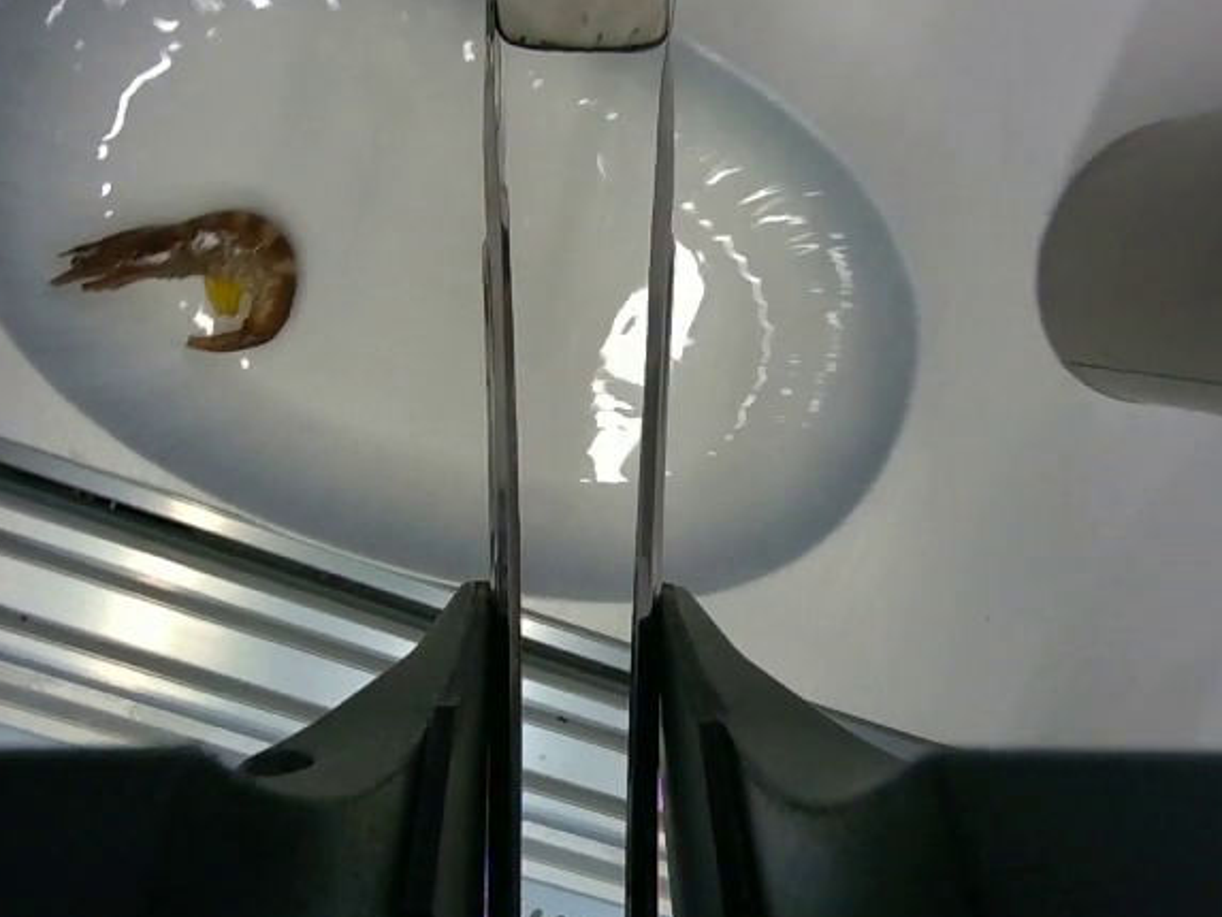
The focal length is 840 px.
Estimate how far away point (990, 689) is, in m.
0.356
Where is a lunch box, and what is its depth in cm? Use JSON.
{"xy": [1161, 256], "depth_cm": 25.8}
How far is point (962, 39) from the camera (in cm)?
29.2
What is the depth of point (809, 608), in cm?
34.0
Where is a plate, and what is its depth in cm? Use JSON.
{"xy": [792, 468], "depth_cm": 30.7}
